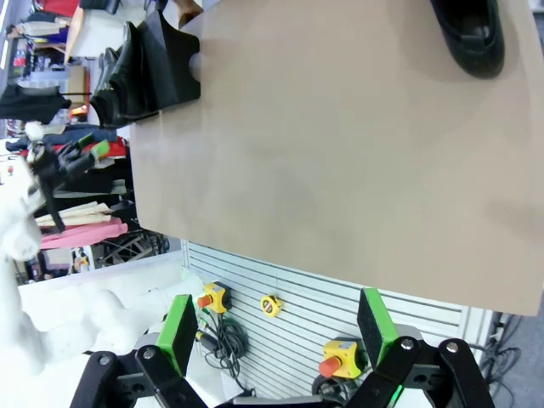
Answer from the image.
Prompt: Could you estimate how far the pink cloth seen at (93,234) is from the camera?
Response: about 1.745 m

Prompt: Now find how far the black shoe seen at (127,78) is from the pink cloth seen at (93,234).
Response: about 1.431 m

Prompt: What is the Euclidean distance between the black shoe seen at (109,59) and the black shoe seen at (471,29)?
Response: about 0.919 m

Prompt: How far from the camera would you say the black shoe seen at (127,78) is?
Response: about 0.657 m

